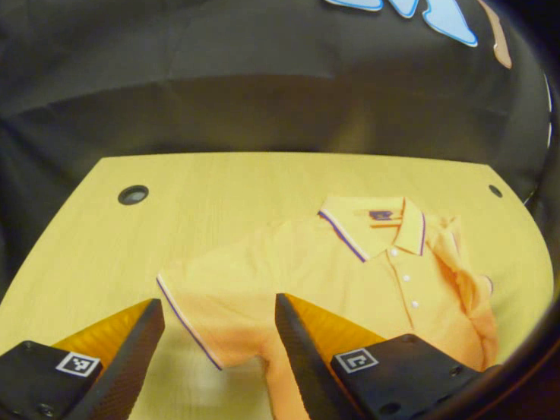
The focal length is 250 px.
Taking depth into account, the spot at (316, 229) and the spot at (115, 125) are 462 millimeters apart.
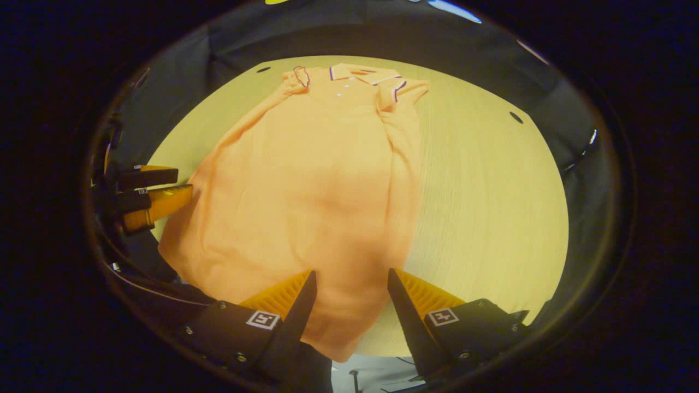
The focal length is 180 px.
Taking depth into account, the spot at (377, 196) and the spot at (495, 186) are 183 millimeters apart.
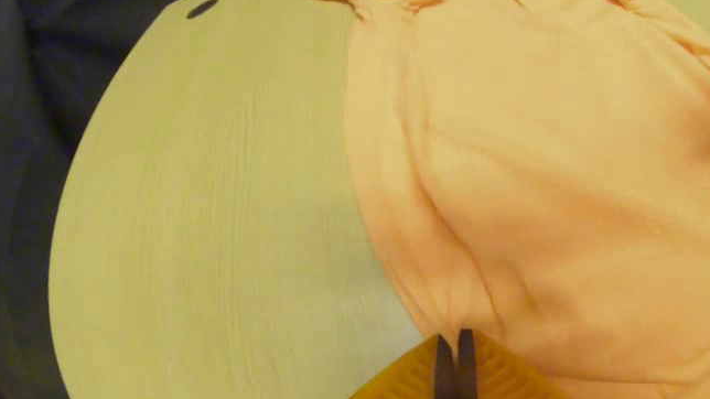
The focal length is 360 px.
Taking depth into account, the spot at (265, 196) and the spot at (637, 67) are 274 millimeters apart.
